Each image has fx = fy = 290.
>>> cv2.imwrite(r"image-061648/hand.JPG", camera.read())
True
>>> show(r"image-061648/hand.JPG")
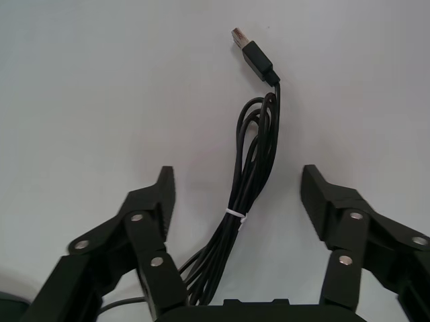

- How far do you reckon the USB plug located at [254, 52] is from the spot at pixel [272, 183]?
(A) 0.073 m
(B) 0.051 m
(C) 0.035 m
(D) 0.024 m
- A
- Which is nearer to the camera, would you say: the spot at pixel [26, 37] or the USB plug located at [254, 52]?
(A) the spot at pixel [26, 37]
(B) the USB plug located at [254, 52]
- B
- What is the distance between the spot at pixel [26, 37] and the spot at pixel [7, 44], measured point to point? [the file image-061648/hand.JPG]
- 0.014 m
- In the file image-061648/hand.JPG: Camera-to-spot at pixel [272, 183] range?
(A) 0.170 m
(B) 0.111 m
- A
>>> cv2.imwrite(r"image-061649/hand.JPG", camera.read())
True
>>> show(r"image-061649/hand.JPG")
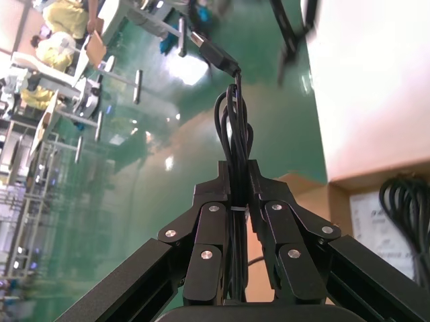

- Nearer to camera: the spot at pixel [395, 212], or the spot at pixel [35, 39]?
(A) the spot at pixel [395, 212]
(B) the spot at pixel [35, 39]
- A
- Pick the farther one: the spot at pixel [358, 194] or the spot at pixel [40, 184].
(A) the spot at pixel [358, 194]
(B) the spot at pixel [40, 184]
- B
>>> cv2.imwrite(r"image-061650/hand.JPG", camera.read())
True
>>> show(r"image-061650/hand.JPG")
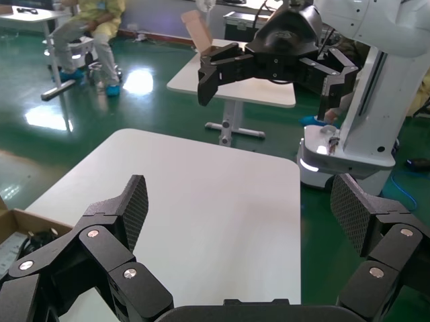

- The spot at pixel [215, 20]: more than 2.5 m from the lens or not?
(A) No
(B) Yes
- B
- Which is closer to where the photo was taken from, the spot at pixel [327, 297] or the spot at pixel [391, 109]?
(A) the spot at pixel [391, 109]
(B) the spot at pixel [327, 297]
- B
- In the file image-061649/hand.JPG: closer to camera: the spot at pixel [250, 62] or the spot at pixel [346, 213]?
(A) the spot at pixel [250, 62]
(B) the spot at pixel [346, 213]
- B
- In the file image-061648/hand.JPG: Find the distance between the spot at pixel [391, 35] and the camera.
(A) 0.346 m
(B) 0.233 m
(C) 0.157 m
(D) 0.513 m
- C
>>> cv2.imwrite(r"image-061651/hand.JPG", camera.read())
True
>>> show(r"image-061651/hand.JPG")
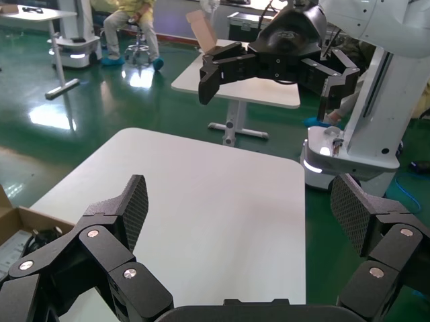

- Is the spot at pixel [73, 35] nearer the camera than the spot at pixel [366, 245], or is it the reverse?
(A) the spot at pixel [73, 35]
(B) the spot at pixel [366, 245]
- B
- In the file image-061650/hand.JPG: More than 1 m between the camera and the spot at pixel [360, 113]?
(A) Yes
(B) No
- A
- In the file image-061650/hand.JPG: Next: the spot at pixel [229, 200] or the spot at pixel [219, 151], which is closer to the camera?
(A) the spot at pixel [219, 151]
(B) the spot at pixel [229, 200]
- B
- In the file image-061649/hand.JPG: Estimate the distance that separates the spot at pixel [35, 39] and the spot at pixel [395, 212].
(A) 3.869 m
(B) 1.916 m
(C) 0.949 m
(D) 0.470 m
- A
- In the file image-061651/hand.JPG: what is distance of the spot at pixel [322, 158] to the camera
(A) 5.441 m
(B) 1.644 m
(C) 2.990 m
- B
